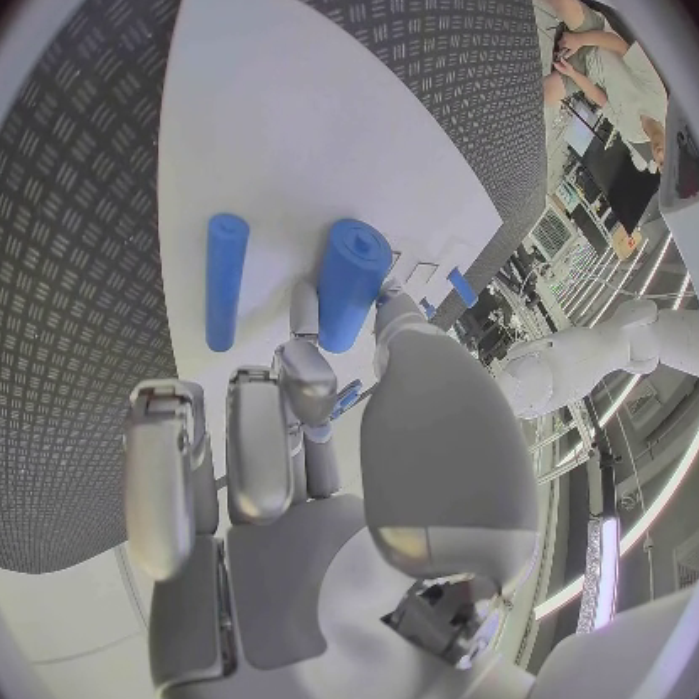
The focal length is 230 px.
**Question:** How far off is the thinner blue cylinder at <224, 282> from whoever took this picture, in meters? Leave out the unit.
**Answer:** 0.075

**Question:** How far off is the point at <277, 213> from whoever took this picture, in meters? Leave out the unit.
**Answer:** 0.087

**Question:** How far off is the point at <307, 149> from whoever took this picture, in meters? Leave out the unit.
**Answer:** 0.075

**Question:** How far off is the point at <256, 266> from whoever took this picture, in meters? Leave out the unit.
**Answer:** 0.100

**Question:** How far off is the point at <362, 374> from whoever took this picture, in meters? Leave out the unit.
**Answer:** 0.369

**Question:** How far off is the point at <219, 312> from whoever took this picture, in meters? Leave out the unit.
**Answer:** 0.084

